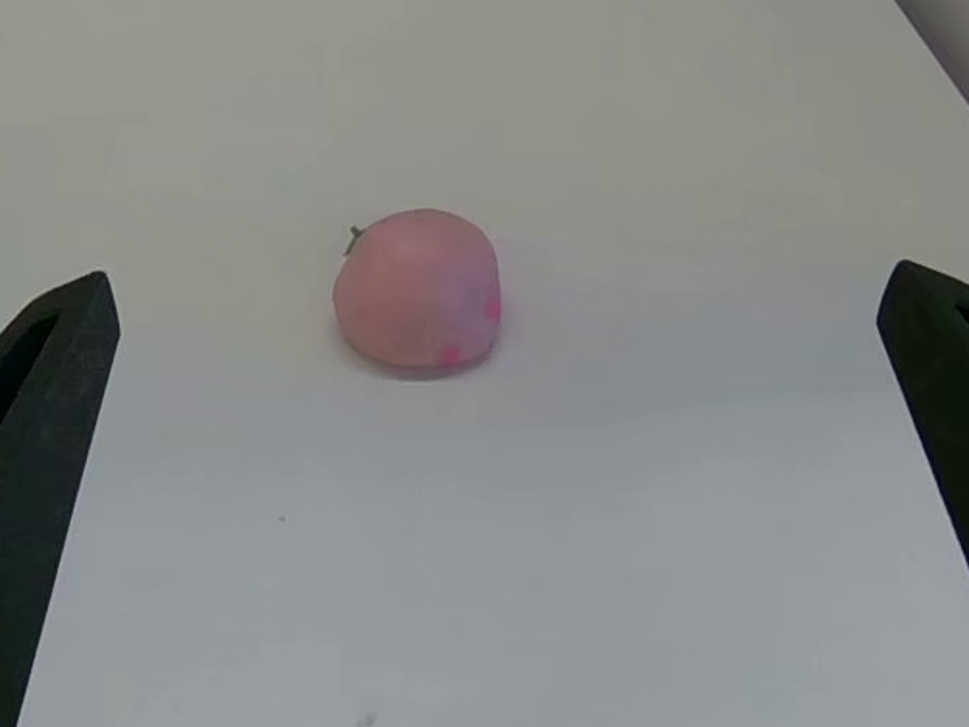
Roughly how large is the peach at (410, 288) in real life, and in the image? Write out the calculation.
True size ≈ 5.9 cm
Endpoints: (333, 288), (499, 288)
Size in pixels = 499 − 333 = 166 px
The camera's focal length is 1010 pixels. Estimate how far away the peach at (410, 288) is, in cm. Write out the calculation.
Distance from the camera = focal length × true size / size in pixels = 1010 × 5.9 / 166 = 35.9 cm
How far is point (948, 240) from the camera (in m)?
0.419
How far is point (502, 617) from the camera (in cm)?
29.8
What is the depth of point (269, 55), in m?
0.545
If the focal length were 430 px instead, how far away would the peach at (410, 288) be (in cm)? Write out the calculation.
Distance from the camera = focal length × true size / size in pixels = 430 × 5.9 / 166 = 15.3 cm
